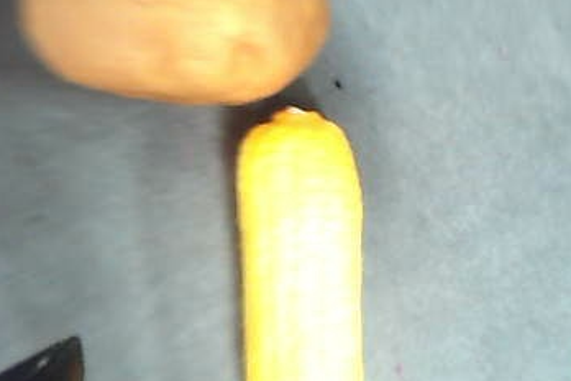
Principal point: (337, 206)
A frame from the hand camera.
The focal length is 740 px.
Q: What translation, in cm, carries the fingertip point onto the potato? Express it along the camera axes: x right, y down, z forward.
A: (-4.8, -8.5, 8.7)
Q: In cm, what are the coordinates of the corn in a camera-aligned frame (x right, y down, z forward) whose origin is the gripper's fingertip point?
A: (-1.2, 0.5, 10.6)
